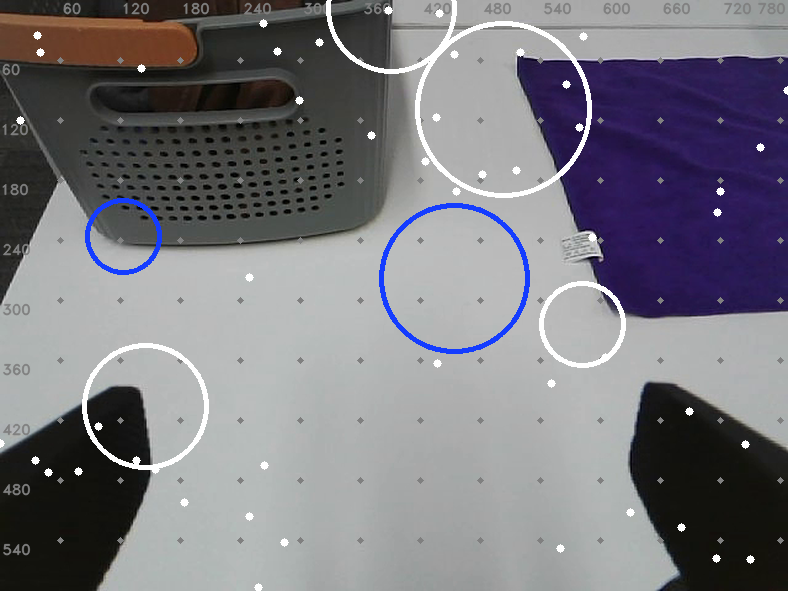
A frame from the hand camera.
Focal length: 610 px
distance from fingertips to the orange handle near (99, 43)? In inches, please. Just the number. 11.4
